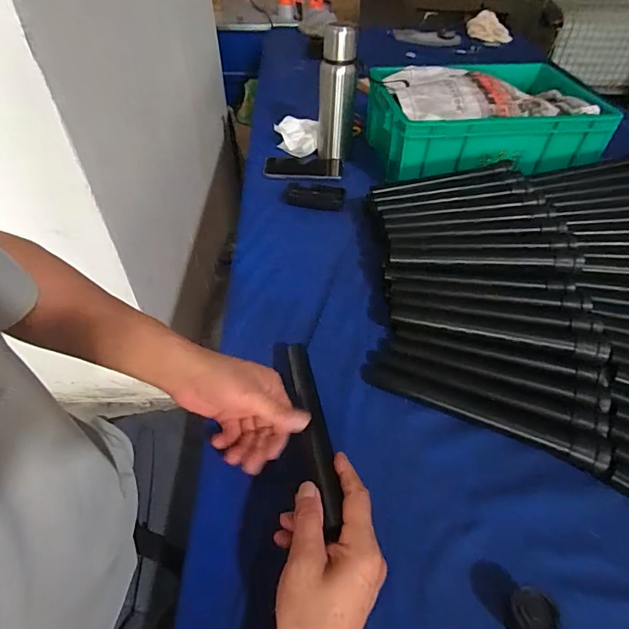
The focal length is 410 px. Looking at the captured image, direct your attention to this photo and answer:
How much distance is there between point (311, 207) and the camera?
757 millimetres

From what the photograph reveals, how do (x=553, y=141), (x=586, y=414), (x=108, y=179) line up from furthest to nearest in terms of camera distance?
1. (x=108, y=179)
2. (x=553, y=141)
3. (x=586, y=414)

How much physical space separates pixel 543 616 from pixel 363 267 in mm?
460

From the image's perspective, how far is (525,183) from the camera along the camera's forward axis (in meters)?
0.663

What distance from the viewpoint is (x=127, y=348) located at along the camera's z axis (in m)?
0.391

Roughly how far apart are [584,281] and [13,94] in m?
0.883

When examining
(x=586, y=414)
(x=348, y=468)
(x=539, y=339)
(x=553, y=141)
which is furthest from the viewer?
(x=553, y=141)

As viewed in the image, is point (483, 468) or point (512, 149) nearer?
point (483, 468)

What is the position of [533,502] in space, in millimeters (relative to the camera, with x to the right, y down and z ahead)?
(212, 183, 402)

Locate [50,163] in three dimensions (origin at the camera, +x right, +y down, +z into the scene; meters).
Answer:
(-0.454, -0.259, 0.712)

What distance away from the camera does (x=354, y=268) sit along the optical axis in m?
0.646

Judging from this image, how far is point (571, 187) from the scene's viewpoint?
2.240 feet

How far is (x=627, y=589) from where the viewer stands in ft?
1.144

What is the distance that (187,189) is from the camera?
1278 mm

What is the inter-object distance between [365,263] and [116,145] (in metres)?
0.663

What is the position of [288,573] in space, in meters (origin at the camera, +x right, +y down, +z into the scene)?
(-0.018, 0.180, 0.287)

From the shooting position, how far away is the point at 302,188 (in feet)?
2.590

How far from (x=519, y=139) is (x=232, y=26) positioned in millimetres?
1388

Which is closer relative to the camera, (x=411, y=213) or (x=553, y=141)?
(x=411, y=213)

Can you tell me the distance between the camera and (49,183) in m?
0.728

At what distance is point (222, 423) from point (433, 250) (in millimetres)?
363

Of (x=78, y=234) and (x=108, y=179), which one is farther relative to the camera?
(x=108, y=179)

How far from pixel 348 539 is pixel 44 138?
2.500 feet
